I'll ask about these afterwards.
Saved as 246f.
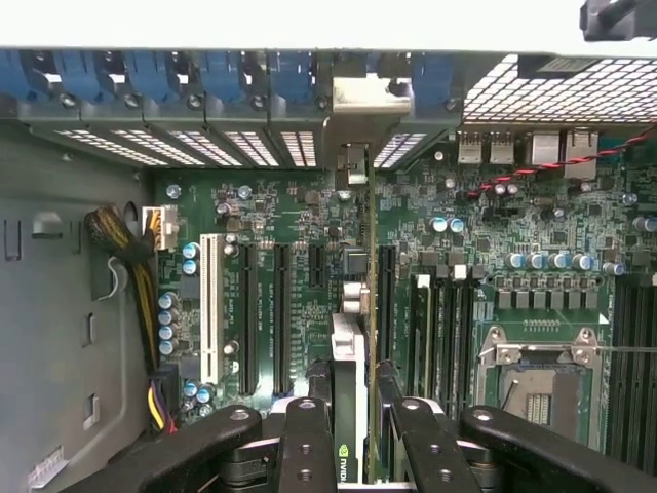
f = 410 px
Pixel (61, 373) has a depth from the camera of seven inches.
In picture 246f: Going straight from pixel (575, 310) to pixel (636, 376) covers two inches.
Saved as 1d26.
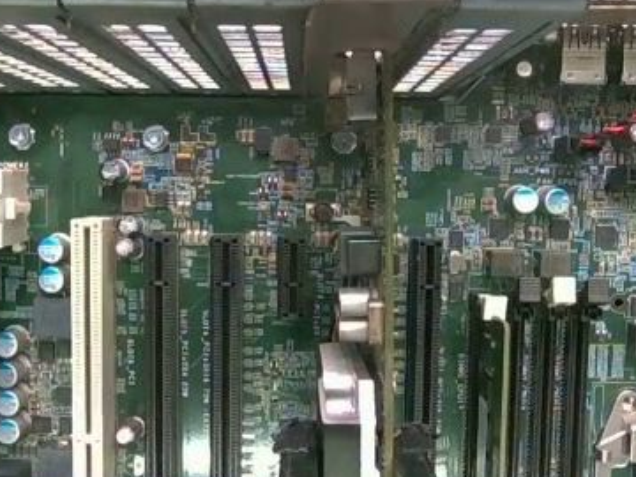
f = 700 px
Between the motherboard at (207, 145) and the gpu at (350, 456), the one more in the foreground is the gpu.
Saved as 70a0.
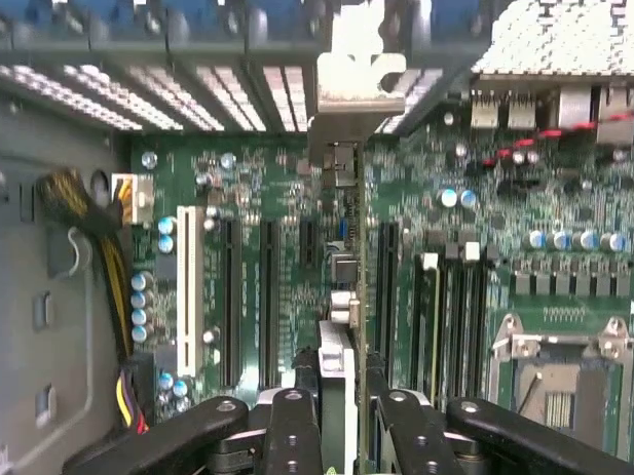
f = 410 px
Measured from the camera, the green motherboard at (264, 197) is eight inches away.
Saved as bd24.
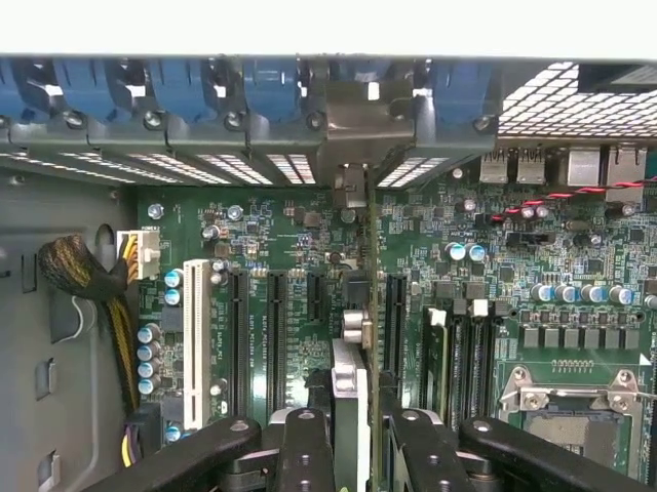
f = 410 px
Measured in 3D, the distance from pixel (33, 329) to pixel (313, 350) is five inches.
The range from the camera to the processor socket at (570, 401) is eight inches.
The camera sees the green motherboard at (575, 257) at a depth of eight inches.
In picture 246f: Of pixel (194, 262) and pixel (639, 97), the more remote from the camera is pixel (194, 262).
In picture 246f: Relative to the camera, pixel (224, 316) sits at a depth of ten inches.
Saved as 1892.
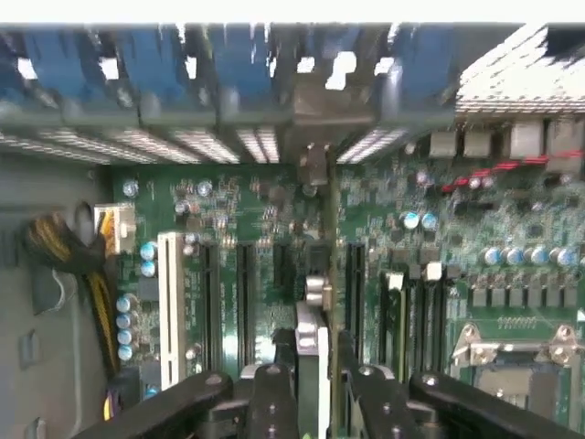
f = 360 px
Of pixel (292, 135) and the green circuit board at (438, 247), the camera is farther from the green circuit board at (438, 247).
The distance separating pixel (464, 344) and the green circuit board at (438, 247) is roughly two inches.
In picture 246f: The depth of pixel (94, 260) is seven inches.
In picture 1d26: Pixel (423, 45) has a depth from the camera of five inches.
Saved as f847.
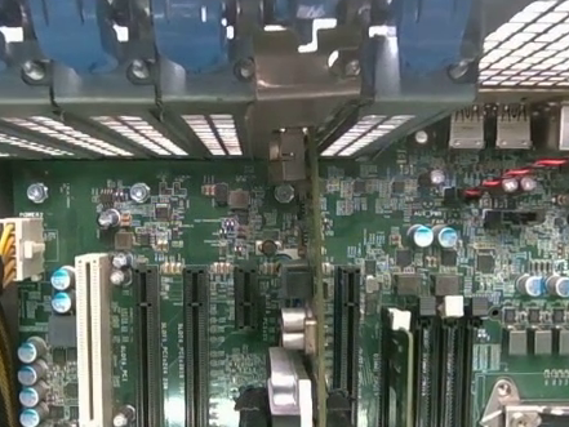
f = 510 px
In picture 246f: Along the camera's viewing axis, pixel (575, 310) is ten inches out.
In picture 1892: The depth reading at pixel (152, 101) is four inches.
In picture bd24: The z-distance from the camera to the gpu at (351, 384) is five inches.
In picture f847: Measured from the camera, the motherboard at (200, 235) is eight inches away.
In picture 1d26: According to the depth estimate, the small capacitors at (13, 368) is eight inches from the camera.
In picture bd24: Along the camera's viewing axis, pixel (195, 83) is three inches out.
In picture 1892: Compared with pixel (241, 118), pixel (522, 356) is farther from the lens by four inches.
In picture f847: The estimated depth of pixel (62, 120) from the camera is five inches.
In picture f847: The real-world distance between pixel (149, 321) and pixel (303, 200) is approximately three inches.
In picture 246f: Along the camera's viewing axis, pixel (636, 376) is ten inches out.
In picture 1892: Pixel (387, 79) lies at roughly four inches from the camera.
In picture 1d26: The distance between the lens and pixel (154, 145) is nine inches.
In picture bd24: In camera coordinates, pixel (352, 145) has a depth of four inches.
